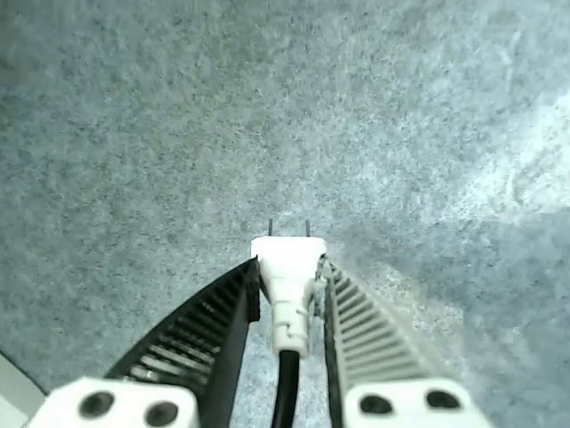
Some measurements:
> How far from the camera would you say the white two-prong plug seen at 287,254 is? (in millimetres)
about 122 millimetres
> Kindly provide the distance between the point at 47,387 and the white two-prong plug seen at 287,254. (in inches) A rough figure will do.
about 7 inches
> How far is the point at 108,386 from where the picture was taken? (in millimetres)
about 74 millimetres
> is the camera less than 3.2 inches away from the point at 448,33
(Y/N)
N
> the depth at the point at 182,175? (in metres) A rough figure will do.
about 0.18 metres
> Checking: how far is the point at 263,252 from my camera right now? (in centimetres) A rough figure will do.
about 12 centimetres
